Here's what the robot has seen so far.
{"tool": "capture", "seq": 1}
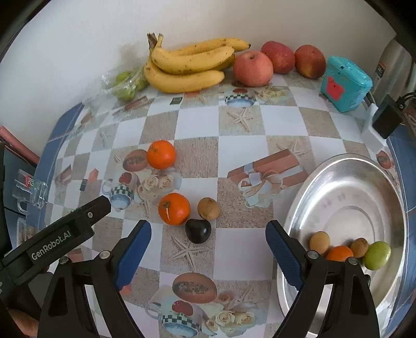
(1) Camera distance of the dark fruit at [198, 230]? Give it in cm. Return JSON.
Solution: {"estimate_cm": 16.1}
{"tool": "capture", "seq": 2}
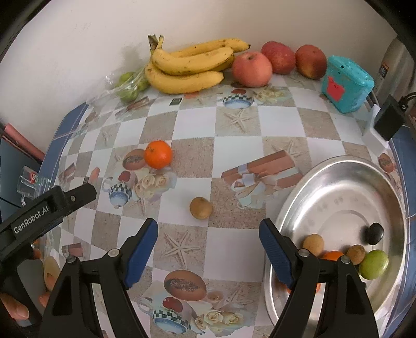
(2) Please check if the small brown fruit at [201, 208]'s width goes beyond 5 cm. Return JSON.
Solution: {"estimate": false}
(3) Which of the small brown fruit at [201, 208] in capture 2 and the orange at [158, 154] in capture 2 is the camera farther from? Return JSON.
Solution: {"estimate": "orange"}
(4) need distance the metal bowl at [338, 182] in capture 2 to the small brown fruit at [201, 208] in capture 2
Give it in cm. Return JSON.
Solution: {"estimate_cm": 17.7}
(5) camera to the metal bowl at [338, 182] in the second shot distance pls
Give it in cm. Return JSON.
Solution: {"estimate_cm": 15.3}
